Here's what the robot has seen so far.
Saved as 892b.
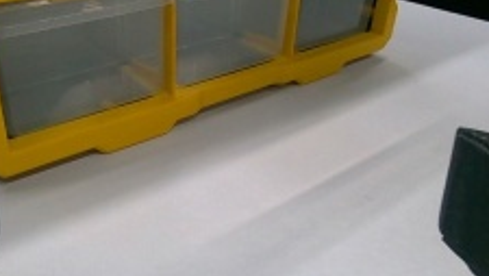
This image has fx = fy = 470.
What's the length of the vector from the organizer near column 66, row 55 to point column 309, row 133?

179 millimeters

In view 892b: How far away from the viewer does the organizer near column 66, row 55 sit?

264 millimeters

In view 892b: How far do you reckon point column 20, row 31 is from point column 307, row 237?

184 millimeters

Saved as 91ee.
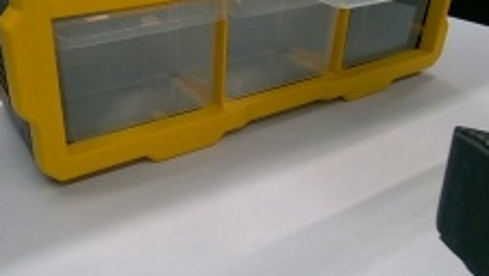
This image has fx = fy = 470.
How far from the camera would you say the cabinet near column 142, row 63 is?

293 millimeters

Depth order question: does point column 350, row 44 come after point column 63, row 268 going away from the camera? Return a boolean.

true

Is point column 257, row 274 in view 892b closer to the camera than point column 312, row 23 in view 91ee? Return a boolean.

true

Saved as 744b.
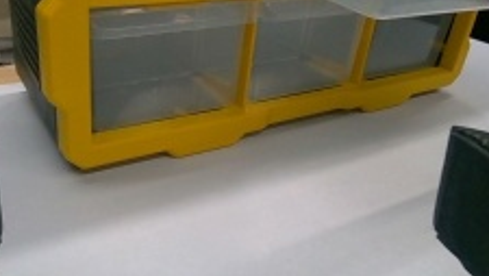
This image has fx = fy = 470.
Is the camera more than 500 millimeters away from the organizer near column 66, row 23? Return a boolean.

false

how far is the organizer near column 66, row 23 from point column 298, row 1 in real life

167 millimeters

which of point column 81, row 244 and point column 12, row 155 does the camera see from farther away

point column 12, row 155

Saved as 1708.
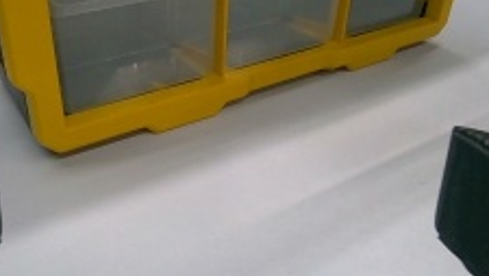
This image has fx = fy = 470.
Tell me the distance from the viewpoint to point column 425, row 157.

314 millimeters

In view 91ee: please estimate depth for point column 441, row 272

255 millimeters

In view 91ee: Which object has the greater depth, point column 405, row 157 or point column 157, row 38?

point column 405, row 157

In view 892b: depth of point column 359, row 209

281 millimeters

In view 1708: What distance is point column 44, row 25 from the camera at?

229 millimeters

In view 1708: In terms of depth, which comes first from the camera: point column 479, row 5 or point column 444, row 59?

point column 444, row 59

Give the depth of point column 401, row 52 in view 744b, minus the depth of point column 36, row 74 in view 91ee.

214 millimeters

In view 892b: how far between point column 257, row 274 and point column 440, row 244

99 millimeters

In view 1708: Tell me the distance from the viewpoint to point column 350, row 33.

418 millimeters

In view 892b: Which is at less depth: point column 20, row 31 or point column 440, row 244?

point column 20, row 31

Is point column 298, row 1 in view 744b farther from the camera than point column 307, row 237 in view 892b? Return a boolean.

true

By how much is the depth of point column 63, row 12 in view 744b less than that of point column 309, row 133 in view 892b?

120 millimeters

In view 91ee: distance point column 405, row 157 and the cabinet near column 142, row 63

195 millimeters

